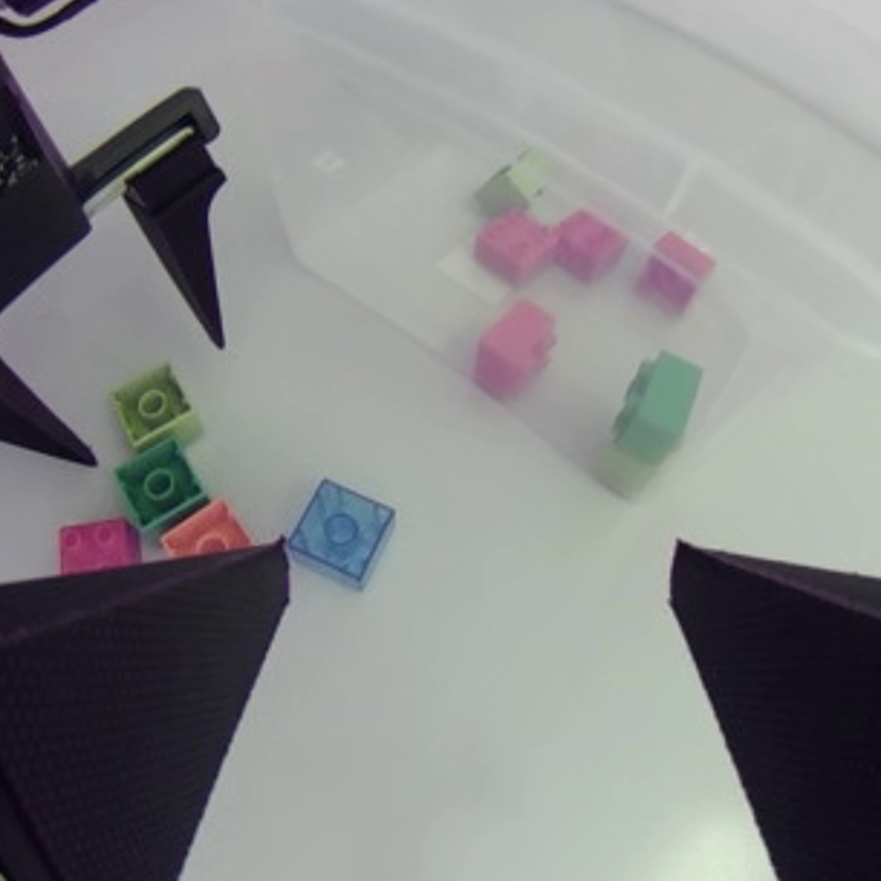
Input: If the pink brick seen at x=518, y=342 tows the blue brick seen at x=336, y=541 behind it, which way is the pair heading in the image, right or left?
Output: Right.
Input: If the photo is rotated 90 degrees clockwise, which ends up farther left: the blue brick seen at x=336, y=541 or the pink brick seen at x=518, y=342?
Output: The blue brick.
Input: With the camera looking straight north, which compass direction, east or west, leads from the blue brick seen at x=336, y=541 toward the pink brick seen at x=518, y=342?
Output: East.
